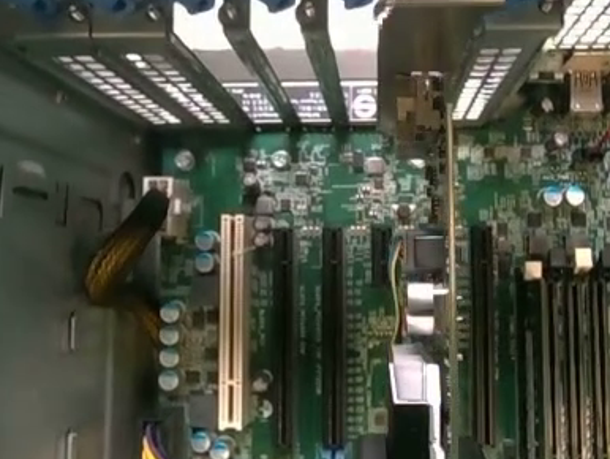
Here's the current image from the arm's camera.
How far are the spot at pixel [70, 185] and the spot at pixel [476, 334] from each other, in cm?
16.4 cm.
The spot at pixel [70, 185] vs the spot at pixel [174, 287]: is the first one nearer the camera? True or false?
True.
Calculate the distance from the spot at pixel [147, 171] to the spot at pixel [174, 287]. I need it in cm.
5.2 cm.
